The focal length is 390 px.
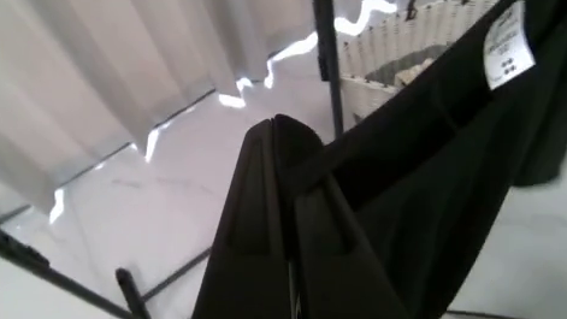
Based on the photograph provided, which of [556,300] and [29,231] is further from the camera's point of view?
[29,231]

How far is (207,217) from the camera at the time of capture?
1242 millimetres

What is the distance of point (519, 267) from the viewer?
40.67 inches

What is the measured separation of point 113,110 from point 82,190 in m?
0.358

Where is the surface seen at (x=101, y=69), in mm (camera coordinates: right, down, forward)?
(-569, -283, 1159)

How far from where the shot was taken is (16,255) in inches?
24.40

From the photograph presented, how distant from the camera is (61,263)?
1.211 metres

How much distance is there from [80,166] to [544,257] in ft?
4.712

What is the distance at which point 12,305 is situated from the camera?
114.2cm

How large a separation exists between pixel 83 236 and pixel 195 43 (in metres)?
0.760

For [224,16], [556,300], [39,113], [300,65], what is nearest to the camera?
[556,300]

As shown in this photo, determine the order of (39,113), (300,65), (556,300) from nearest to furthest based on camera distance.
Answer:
(556,300) < (39,113) < (300,65)

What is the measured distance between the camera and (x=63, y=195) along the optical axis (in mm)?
1354

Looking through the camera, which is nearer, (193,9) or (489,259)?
(489,259)

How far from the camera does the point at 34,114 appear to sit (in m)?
1.125

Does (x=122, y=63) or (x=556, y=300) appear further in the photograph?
(x=122, y=63)

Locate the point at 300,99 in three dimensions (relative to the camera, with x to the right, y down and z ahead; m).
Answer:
(0.061, -0.228, 1.475)

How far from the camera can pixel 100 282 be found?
1.158 meters

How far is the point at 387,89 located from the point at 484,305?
582 millimetres

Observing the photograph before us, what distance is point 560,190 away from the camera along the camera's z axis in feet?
3.701

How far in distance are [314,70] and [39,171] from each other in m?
1.076

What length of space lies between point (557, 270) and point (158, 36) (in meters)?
1.268

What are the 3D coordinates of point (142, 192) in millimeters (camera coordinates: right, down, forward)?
(-493, 114, 1329)
